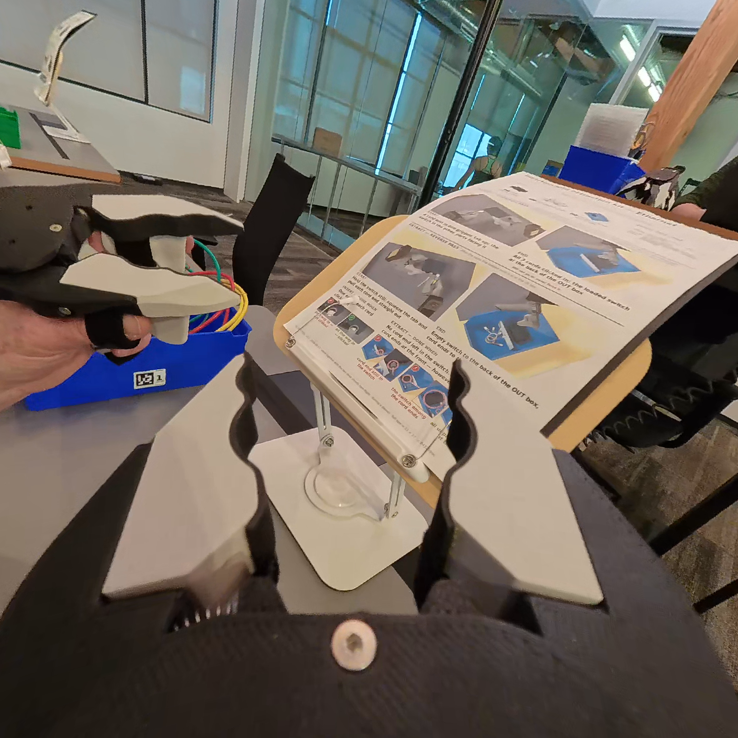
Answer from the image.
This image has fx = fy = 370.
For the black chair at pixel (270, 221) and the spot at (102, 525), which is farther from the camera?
the black chair at pixel (270, 221)
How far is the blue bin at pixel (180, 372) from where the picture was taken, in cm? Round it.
around 53 cm
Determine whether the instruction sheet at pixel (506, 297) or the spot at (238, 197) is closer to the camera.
the instruction sheet at pixel (506, 297)
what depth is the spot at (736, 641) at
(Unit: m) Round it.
around 1.39 m
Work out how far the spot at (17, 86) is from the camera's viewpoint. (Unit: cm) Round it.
around 345 cm
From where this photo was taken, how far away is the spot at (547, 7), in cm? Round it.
around 349 cm
